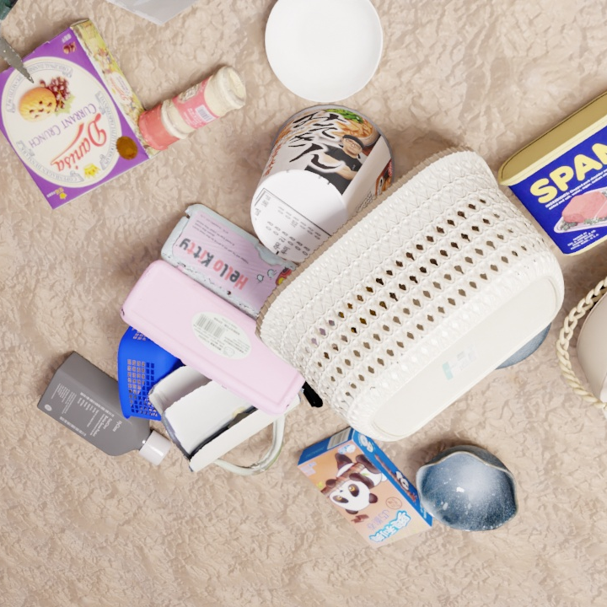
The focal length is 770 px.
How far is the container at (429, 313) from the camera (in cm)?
65.5
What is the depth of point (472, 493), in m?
0.826
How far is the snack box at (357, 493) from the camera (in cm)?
92.3
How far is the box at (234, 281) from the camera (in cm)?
79.4
